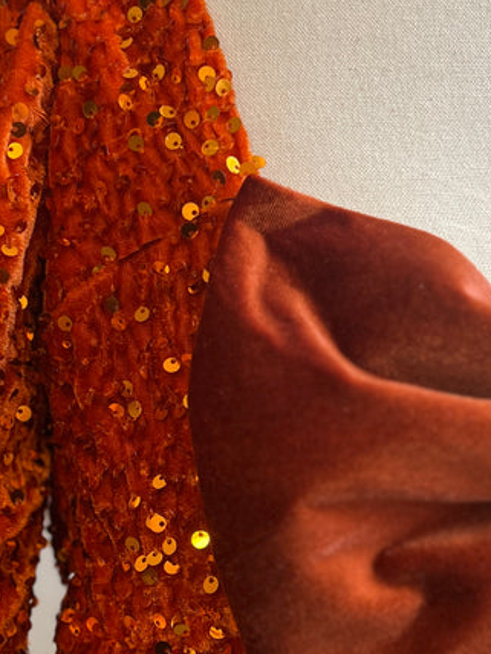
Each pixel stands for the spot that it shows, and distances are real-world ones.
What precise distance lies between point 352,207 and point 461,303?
0.08m

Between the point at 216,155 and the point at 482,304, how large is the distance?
113mm

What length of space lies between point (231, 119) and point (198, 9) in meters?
0.05

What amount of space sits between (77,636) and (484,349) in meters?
0.20

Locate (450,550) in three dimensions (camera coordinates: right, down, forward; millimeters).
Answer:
(68, 75, 460)

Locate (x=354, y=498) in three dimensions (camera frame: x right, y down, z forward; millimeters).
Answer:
(36, 57, 452)

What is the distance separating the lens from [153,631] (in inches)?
19.9

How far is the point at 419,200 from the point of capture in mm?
529

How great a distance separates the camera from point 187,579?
0.50 m

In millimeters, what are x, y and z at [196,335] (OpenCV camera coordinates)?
(-18, 3, 484)

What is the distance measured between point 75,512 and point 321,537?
5.0 inches

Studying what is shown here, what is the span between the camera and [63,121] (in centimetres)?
53

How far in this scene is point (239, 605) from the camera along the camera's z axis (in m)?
0.46

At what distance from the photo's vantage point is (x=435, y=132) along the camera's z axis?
0.54 m

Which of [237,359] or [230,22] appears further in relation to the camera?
[230,22]

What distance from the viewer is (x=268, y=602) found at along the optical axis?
449 mm

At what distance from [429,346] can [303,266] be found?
5 cm

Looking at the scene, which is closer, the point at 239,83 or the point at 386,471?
the point at 386,471

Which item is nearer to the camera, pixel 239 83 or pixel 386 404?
pixel 386 404

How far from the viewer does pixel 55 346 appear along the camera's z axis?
53 cm

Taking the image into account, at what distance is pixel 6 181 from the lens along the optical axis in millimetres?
512
